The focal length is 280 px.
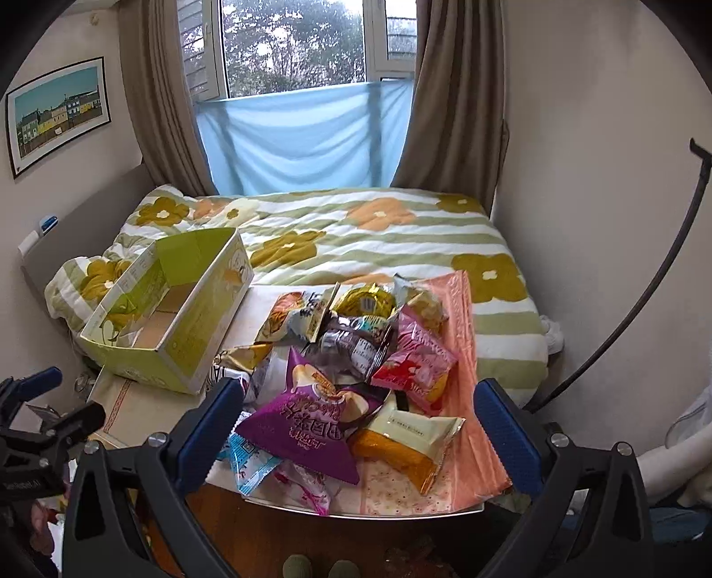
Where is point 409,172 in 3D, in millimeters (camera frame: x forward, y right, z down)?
(1335, 277, -609)

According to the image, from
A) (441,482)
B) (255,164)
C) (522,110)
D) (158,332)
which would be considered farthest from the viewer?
(255,164)

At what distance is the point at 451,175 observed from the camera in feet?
4.270

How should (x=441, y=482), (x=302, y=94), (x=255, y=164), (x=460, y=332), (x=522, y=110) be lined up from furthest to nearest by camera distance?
(x=255, y=164)
(x=302, y=94)
(x=522, y=110)
(x=460, y=332)
(x=441, y=482)

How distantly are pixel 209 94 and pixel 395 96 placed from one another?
1129mm

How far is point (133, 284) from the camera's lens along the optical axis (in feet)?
1.432

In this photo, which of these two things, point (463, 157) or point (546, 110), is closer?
point (546, 110)

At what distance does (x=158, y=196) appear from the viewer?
1.192 m

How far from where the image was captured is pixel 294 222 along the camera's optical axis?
3.656 ft

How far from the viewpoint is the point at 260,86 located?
1.227 meters

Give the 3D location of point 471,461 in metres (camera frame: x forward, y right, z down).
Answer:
(0.251, 0.134, 0.196)

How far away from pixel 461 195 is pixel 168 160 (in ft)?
5.696

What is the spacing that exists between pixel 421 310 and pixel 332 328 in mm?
129

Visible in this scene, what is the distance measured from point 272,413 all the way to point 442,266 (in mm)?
712

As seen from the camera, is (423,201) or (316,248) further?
(423,201)

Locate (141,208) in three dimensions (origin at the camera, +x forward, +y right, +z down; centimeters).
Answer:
(110.9, -115.8, -45.5)

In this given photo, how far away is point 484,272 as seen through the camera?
0.794m

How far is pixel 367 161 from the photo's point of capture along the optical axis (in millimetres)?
1483

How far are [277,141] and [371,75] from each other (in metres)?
0.667

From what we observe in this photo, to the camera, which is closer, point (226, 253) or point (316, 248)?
point (226, 253)

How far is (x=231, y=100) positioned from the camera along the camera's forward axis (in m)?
1.228

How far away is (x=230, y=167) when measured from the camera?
1.524m

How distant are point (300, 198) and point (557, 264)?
3.759 ft
